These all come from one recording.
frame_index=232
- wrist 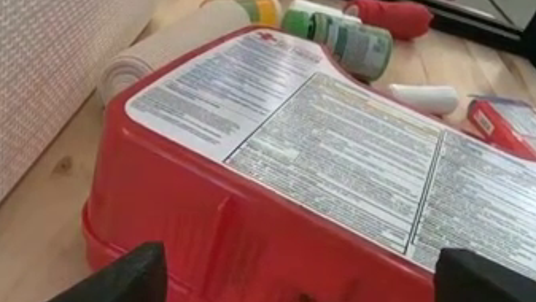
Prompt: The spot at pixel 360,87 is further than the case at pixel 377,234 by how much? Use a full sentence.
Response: The depth of the spot at pixel 360,87 exceeds that of the case at pixel 377,234 by 3.6 inches.

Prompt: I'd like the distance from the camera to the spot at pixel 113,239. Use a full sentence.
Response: Looking through the camera, the spot at pixel 113,239 is about 8.1 inches away.

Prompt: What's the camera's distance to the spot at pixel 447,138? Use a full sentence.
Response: The distance from the camera to the spot at pixel 447,138 comes out to 9.5 inches.

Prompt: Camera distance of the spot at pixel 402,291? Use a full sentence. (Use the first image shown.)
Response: The spot at pixel 402,291 lies at roughly 6.5 inches from the camera.

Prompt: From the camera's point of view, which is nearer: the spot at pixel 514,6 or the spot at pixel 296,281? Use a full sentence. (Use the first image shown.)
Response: In the depth comparison of the spot at pixel 514,6 and the spot at pixel 296,281, the closer one is the spot at pixel 296,281.

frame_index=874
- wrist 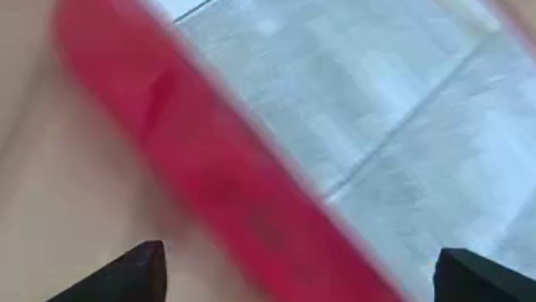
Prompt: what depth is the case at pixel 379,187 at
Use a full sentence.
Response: The distance between the lens and the case at pixel 379,187 is 6.9 inches.

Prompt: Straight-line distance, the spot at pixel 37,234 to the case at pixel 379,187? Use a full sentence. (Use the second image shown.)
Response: Taking depth into account, the spot at pixel 37,234 and the case at pixel 379,187 are 5.3 inches apart.

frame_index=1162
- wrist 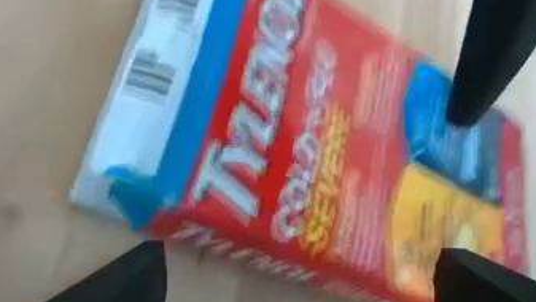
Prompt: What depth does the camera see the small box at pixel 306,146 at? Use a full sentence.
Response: The distance from the camera to the small box at pixel 306,146 is 5.2 inches.

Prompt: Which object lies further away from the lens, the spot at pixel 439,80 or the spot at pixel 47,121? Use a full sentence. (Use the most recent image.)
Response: Of the pair the spot at pixel 439,80 and the spot at pixel 47,121, the one farther out is the spot at pixel 439,80.

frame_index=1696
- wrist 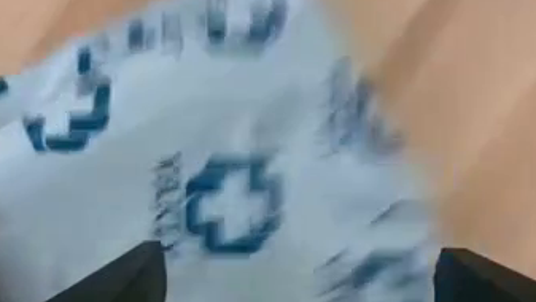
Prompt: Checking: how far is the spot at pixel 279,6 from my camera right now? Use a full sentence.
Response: The range from the camera to the spot at pixel 279,6 is 6.2 inches.

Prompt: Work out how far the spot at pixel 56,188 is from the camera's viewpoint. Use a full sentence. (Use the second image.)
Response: The spot at pixel 56,188 lies at roughly 8.2 inches from the camera.

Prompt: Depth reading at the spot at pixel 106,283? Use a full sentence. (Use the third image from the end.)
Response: In camera coordinates, the spot at pixel 106,283 has a depth of 3.2 inches.

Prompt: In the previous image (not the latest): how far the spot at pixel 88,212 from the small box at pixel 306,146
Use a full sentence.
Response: The direct distance between the spot at pixel 88,212 and the small box at pixel 306,146 works out to 2.3 inches.

